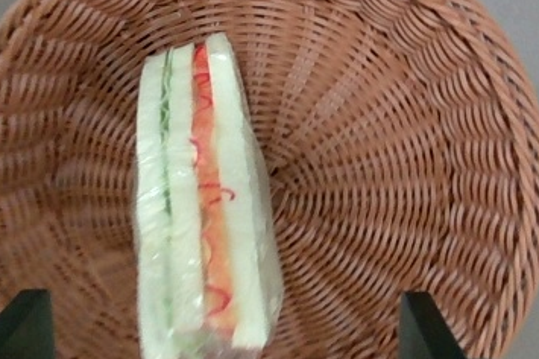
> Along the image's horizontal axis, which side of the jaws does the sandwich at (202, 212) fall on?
left
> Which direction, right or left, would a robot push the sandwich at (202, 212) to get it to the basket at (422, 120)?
right
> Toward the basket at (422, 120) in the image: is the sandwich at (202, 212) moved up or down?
up
